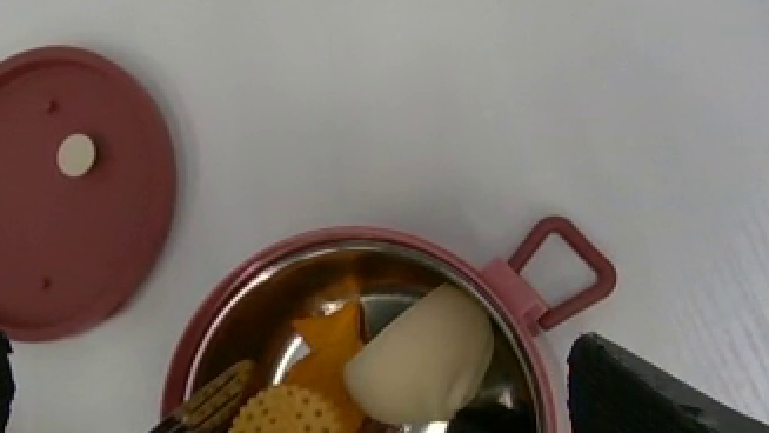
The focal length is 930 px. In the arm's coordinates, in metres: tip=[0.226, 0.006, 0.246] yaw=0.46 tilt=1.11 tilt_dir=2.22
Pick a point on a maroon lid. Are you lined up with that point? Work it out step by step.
Maroon lid: pixel (36, 248)
Spot straight below the gripper: (482, 383)
Gap right in the image ≈ -0.220 m
Gap up in the image ≈ 0.067 m
Image right, in the arm's axes = (cos(yaw), sin(yaw)) = (cos(0.46), sin(0.46)) = (0.896, 0.444)
Image up, in the arm's axes = (-sin(yaw), cos(yaw)) = (-0.444, 0.896)
Move = gap right · image right + gap up · image up = -0.220 · (0.896, 0.444) + 0.067 · (-0.444, 0.896) = (-0.227, -0.038) m
Target = tip + move = (0.226, 0.006) + (-0.227, -0.038) = (-0.001, -0.032) m
Length of the move = √((-0.227)² + (-0.038)²) = 0.230 m
Lined up (within 0.02 m)? 0.230 ≥ 0.02, so no
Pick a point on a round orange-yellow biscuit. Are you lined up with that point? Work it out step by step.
Round orange-yellow biscuit: pixel (288, 422)
Spot straight below the gripper: (482, 383)
Gap right in the image ≈ -0.068 m
Gap up in the image ≈ -0.014 m
Image right, in the arm's axes = (cos(yaw), sin(yaw)) = (cos(0.46), sin(0.46)) = (0.896, 0.444)
Image up, in the arm's axes = (-sin(yaw), cos(yaw)) = (-0.444, 0.896)
Move = gap right · image right + gap up · image up = -0.068 · (0.896, 0.444) + (-0.014) · (-0.444, 0.896) = (-0.055, -0.043) m
Target = tip + move = (0.226, 0.006) + (-0.055, -0.043) = (0.171, -0.037) m
Length of the move = √((-0.055)² + (-0.043)²) = 0.070 m
Lined up (within 0.02 m)? 0.070 ≥ 0.02, so no
